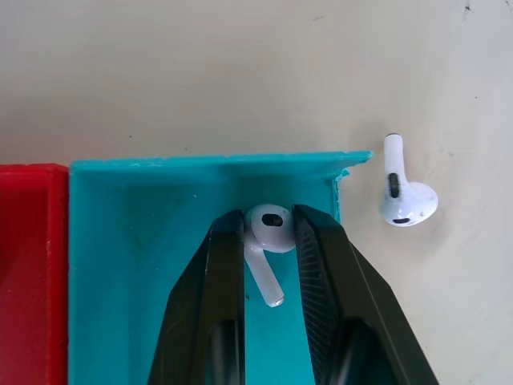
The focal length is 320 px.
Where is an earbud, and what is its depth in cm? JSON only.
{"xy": [268, 222], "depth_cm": 9.6}
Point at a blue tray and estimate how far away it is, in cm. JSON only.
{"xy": [143, 214], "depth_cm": 10.5}
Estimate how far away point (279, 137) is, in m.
0.114
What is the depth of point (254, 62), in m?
0.115
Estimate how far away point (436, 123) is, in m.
0.119
